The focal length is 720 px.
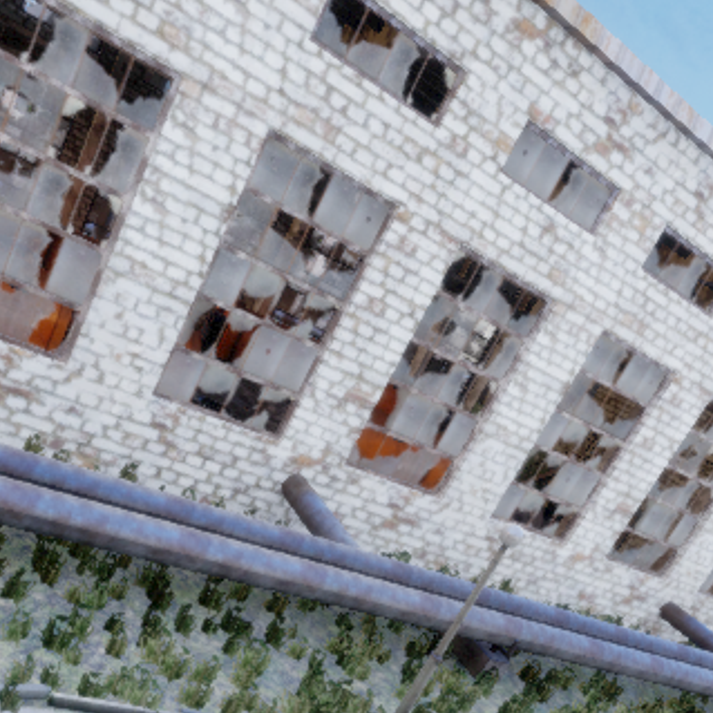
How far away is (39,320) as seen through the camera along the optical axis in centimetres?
1466

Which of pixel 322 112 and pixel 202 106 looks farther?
pixel 322 112

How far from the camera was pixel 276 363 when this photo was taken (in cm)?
2915

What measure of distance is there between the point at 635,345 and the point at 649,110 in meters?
5.07

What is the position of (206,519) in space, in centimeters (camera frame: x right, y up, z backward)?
(-231, -252, -1054)

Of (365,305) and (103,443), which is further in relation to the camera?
(365,305)

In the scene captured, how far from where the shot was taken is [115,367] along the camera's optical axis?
1272 centimetres

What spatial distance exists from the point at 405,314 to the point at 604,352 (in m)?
21.3

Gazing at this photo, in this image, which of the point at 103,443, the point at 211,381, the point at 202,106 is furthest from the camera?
the point at 211,381

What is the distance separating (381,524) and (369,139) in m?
8.15

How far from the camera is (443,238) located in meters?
14.8

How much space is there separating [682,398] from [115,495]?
14901mm

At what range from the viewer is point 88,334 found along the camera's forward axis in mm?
12360

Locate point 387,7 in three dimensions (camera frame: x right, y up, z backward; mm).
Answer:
(440, 5679, -13074)

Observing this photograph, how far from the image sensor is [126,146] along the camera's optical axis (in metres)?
29.9

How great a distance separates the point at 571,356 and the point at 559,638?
656 cm

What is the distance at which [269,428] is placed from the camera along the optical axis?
21.6 metres

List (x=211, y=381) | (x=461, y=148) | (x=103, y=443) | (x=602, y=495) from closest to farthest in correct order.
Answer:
(x=103, y=443)
(x=461, y=148)
(x=602, y=495)
(x=211, y=381)

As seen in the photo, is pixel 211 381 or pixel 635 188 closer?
pixel 635 188

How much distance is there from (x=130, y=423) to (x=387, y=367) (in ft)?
17.6

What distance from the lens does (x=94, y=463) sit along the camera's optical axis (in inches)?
513

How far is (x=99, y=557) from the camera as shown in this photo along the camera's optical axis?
1019 cm

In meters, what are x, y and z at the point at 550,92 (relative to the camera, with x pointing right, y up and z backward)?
(3.59, 4.83, -14.85)
